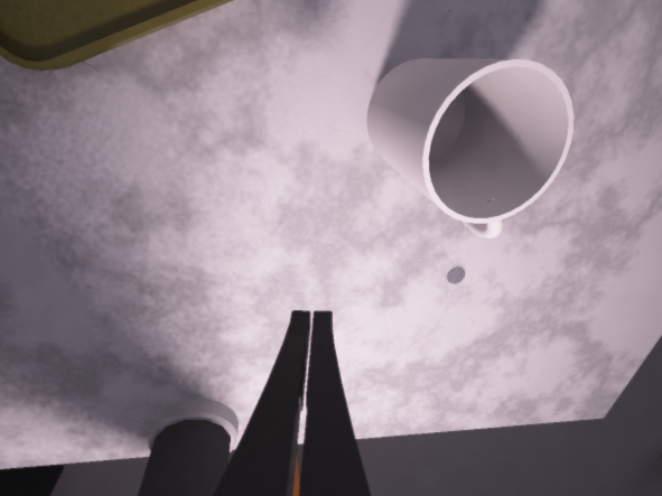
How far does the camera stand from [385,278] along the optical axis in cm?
34.7

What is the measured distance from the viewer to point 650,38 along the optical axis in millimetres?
278

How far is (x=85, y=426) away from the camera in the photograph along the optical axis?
1.227ft

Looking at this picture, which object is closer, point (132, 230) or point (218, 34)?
point (218, 34)

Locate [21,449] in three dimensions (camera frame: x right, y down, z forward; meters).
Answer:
(-0.317, 0.207, 0.375)

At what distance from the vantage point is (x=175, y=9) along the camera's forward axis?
213 millimetres

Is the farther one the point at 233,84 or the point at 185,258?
the point at 185,258

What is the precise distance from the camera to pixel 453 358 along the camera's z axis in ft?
1.371

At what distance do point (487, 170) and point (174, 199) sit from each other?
0.761 feet

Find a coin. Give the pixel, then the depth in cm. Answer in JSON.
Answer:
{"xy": [456, 274], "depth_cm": 35.7}

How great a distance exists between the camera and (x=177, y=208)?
0.283 m

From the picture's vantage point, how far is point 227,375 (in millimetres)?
373

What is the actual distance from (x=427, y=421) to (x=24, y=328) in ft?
1.473

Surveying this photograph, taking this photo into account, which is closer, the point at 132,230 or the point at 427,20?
the point at 427,20

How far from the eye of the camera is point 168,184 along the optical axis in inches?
10.77

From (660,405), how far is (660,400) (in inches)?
2.29

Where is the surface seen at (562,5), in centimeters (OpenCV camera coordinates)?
(17.1, -17.9, 25.7)

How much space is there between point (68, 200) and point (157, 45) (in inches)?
5.15

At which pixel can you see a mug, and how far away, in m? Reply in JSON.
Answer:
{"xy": [475, 136], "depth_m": 0.264}
